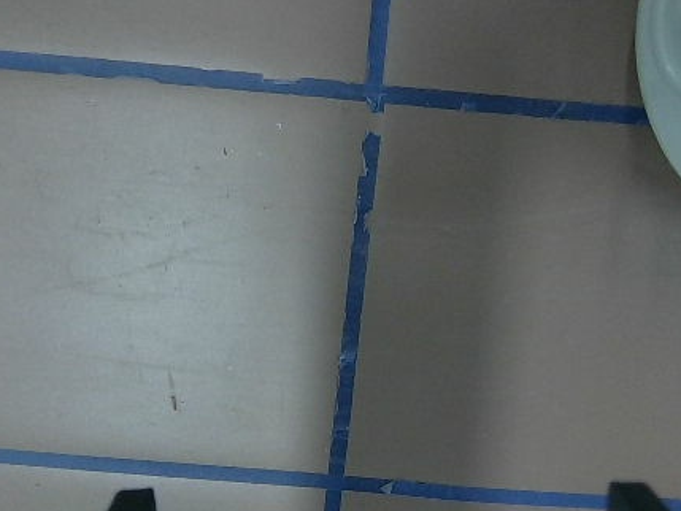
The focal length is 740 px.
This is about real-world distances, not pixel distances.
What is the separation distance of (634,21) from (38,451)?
16.71 inches

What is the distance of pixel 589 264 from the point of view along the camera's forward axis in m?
0.431

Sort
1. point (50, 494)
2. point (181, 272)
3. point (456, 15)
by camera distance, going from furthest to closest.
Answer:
point (50, 494) → point (181, 272) → point (456, 15)

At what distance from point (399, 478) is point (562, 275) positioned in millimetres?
159

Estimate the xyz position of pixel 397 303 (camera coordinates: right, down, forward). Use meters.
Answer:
(0.033, 0.028, 0.432)

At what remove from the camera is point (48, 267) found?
42.1 centimetres

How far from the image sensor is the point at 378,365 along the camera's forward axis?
0.441 meters

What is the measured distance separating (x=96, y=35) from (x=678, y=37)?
28.6cm

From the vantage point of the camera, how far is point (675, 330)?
44.1 cm

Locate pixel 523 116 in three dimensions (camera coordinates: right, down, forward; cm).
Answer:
(10.1, -7.7, 41.0)

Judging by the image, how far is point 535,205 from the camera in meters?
0.422

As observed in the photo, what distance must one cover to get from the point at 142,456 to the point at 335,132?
0.229 m

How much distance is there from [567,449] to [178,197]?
27.9 cm

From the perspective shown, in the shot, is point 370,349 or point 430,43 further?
point 370,349

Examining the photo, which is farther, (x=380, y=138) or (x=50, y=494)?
(x=50, y=494)

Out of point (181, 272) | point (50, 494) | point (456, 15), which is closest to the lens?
point (456, 15)

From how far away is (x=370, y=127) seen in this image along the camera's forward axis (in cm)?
40.8

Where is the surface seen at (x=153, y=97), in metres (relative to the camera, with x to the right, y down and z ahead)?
(-0.103, -0.087, 0.401)

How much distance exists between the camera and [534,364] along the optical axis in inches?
17.47

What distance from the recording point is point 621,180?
1.377 feet

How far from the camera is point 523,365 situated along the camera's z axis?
444 millimetres

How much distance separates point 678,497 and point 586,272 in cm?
16.0

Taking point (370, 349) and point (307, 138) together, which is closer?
point (307, 138)
